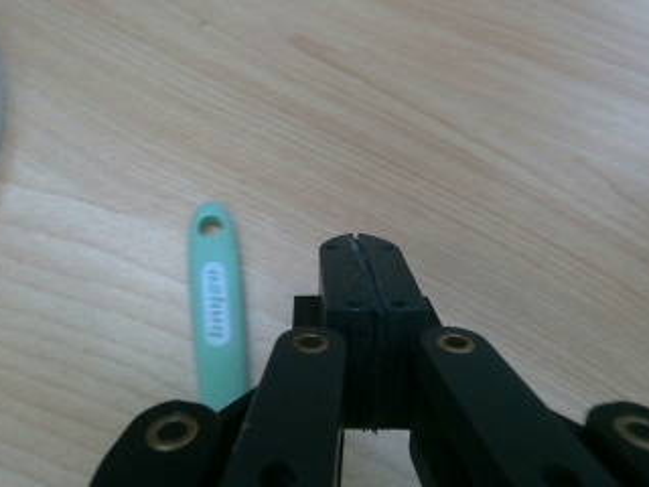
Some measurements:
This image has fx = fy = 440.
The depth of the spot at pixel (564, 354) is 5.3 inches.
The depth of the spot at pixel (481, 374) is 2.5 inches.
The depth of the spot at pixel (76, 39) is 6.5 inches.
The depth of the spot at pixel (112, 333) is 5.0 inches.
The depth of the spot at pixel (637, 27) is 7.5 inches.
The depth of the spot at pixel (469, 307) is 5.5 inches.
